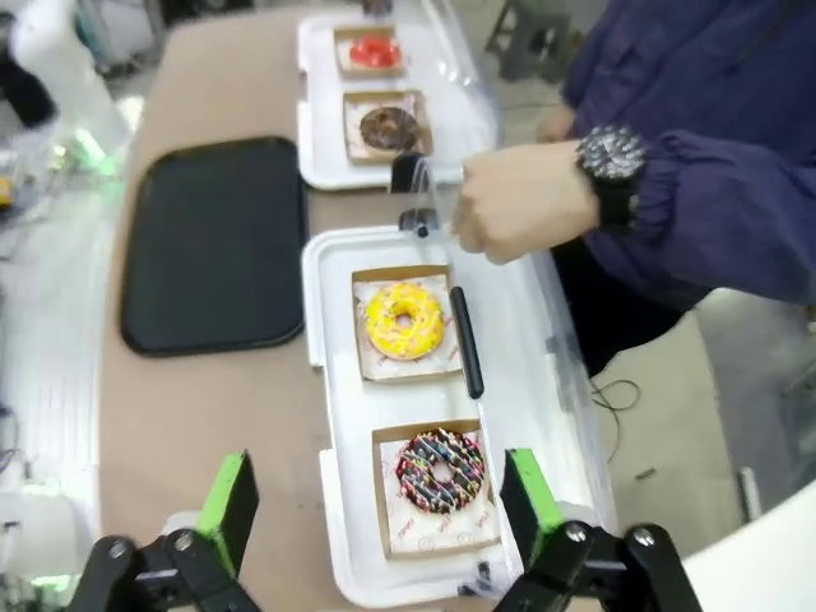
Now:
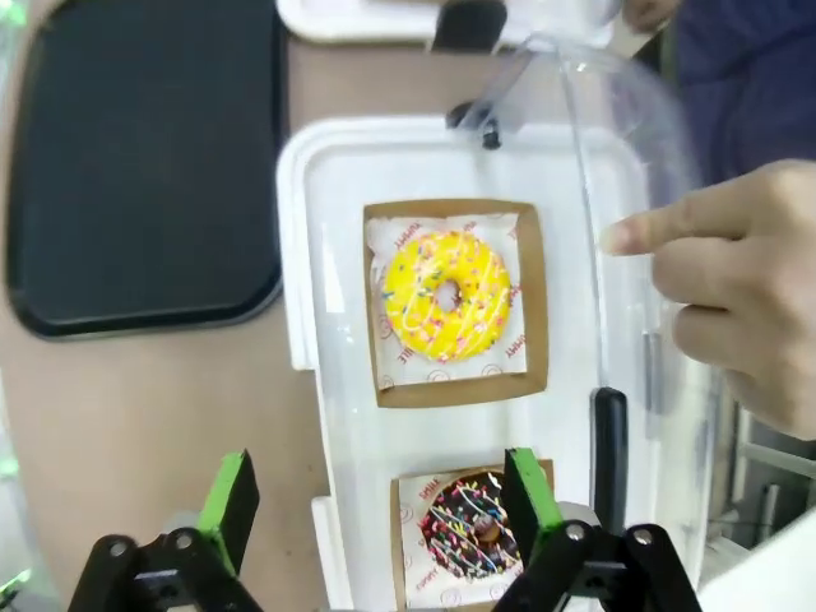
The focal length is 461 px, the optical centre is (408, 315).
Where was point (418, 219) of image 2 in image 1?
[386, 282]
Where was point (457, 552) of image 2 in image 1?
[421, 484]
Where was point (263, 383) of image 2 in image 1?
[290, 382]
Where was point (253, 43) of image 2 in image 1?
[285, 191]
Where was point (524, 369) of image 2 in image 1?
[459, 367]
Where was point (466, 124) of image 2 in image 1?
[407, 224]
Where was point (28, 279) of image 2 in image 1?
[134, 320]
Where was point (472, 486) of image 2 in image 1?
[427, 435]
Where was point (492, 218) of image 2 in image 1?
[431, 279]
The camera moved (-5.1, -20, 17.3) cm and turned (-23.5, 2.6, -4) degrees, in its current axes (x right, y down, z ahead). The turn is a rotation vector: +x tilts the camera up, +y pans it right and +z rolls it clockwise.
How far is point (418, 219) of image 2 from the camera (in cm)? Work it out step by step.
In image 1: (386, 282)
Lens distortion: small
Without the rotation = (386, 282) rotated by (23.5, -2.6, 4) degrees = (370, 71)
Shift in y = 71 − 219 = -148 px
Pixels from centre = 71 − 315 = -244 px
Depth = (focal length × move down − pixels from centre × move ahead) / shift = (461 × (-20) − (-244) × 17.3) / (-148) = (-9220 − (-4221.2)) / (-148) = -4998.8 / (-148) = 33.8 cm
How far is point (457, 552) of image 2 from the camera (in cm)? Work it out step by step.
In image 1: (421, 484)
Lens distortion: too large to triangulate
Depth by eye ≈ 31.4 cm
